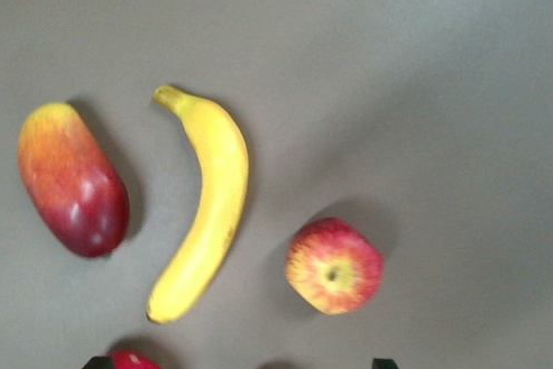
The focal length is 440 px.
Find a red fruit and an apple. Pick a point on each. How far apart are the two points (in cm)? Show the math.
Red fruit: at (79, 194), depth ≈ 31.2 cm
Apple: at (332, 267), depth ≈ 30.9 cm
Offset across the image ≈ 18.9 cm
Depth offset = 31.2 − 30.9 = 0.3 cm
Straight-line distance = √(offset across the image² + depth offset²) = √(18.9² + 0.3²) = 18.9 cm
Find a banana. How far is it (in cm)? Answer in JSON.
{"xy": [213, 132], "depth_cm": 32.5}
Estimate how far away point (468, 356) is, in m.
0.386
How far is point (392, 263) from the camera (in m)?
0.373
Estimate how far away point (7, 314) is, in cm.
38.5
